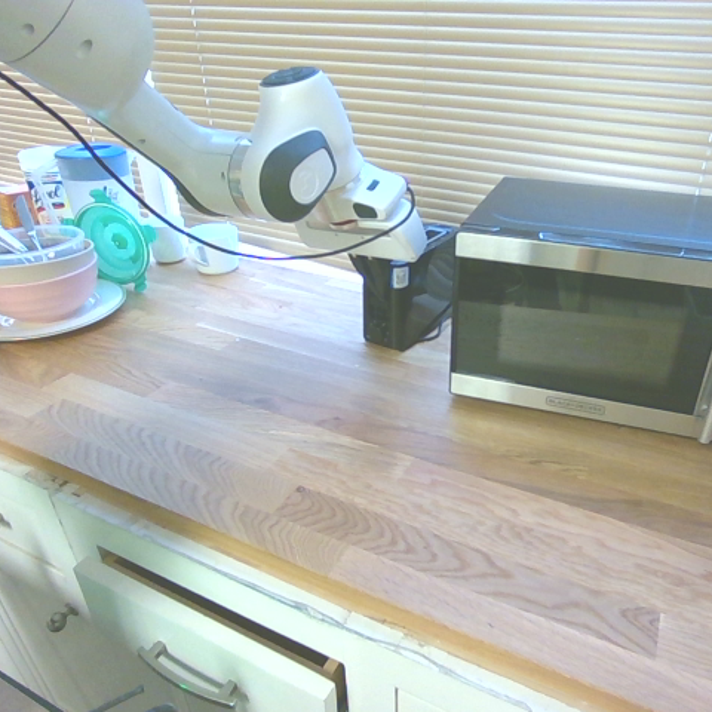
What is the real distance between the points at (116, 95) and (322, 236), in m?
0.37
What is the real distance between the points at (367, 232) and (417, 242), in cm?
7.3
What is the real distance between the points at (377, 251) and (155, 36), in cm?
37.3
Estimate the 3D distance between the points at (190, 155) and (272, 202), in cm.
11.9
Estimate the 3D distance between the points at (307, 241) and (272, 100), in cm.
25.0
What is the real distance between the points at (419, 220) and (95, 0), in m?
0.41
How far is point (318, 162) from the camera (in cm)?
63.0
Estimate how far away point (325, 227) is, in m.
0.81
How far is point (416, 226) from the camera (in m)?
0.74
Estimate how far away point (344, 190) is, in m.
0.71
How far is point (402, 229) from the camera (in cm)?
72.5
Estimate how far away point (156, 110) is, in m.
0.59
